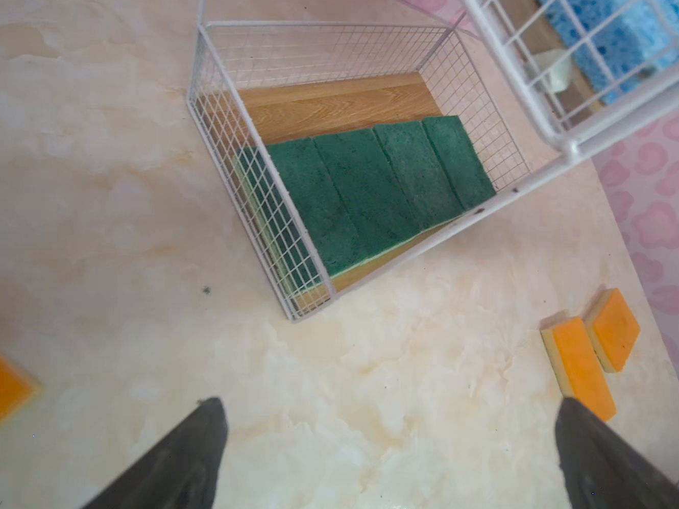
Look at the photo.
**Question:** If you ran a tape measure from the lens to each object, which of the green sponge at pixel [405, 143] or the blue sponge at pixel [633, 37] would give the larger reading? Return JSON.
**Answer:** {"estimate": "the green sponge"}

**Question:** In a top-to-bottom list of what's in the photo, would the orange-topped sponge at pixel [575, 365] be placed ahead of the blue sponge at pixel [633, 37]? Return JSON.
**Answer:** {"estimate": "no"}

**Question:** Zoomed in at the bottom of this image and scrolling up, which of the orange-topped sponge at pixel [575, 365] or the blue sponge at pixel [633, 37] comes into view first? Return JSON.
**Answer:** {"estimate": "the orange-topped sponge"}

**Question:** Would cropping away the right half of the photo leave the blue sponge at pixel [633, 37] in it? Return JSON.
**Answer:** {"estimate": "no"}

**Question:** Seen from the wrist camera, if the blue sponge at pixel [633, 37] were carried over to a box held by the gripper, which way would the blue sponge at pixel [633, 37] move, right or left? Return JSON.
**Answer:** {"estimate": "left"}

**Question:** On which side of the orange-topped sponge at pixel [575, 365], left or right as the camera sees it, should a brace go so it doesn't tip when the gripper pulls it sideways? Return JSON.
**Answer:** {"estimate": "left"}

